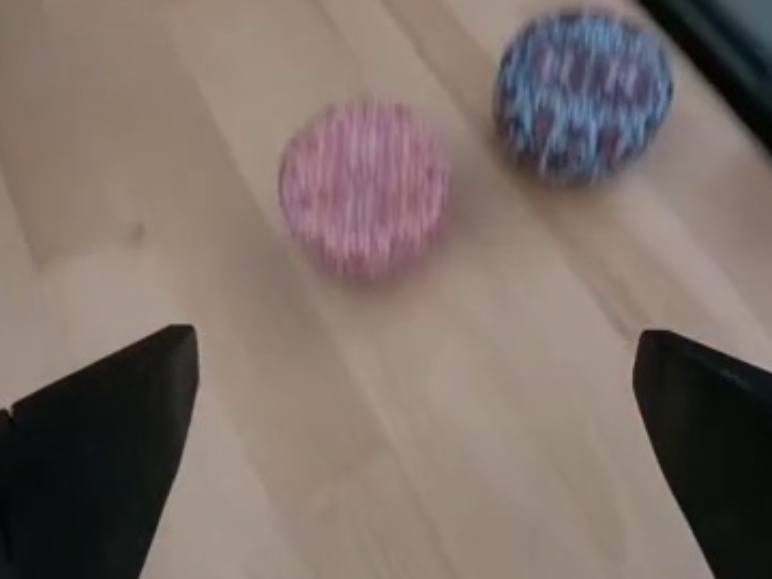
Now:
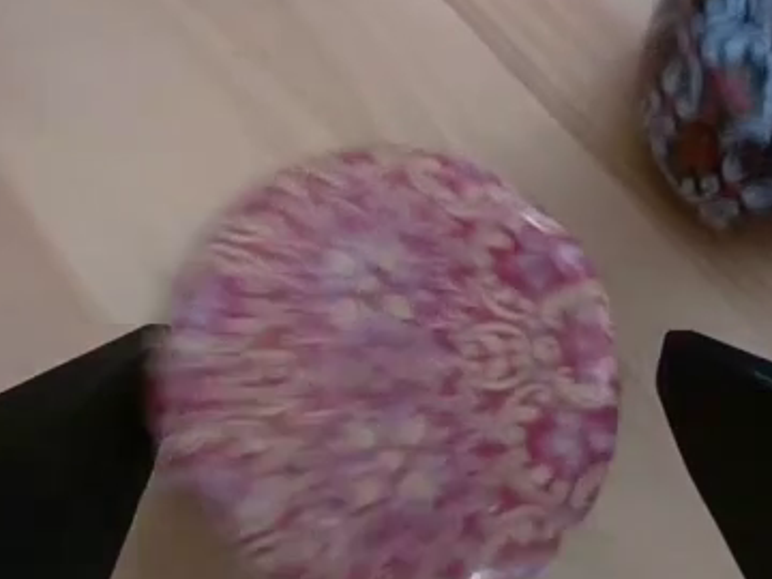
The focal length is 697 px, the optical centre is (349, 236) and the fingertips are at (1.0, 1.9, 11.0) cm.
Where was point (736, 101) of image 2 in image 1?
[507, 100]
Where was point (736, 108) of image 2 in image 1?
[507, 103]
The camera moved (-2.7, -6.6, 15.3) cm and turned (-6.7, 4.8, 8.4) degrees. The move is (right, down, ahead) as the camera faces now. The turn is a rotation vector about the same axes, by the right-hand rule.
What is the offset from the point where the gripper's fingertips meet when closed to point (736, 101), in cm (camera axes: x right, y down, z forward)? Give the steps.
Match in image 1: (507, 100)
Lens distortion: small
Corrected for the turn = (507, 100) rotated by (6.7, -4.8, -8.4) degrees = (423, -2)
Disparity in x = 423 - 736 = -313 px
Pixels from centre = 423 - 349 = 74 px
Depth = (focal length * move right - pixels from centre * move ahead) / disparity = (697 * (-2.7) - 74 * 15.3) / (-313) = (-1881.9 - 1132.2) / (-313) = -3014.1 / (-313) = 9.6 cm
Right of the camera = (x - centre x) * depth / focal length = (736 - 349) * 9.6 / 697 = 5.3 cm
Down from the camera = (y - centre y) * depth / focal length = (101 - 236) * 9.6 / 697 = -1.9 cm
Offset = (right, down, depth) - fingertips = (5.3, -1.9, 9.6) - (1.0, 1.9, 11.0) = (4.3, -3.8, -1.4) cm
Between the fingers? no
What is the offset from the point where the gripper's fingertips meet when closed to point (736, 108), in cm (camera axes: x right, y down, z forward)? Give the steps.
Match in image 1: (507, 103)
Lens distortion: small
Corrected for the turn = (507, 103) rotated by (6.7, -4.8, -8.4) degrees = (423, 1)
Disparity in x = 423 - 736 = -313 px
Pixels from centre = 423 - 349 = 74 px
Depth = (focal length * move right - pixels from centre * move ahead) / disparity = (697 * (-2.7) - 74 * 15.3) / (-313) = (-1881.9 - 1132.2) / (-313) = -3014.1 / (-313) = 9.6 cm
Right of the camera = (x - centre x) * depth / focal length = (736 - 349) * 9.6 / 697 = 5.3 cm
Down from the camera = (y - centre y) * depth / focal length = (108 - 236) * 9.6 / 697 = -1.8 cm
Offset = (right, down, depth) - fingertips = (5.3, -1.8, 9.6) - (1.0, 1.9, 11.0) = (4.3, -3.7, -1.4) cm
Between the fingers? no
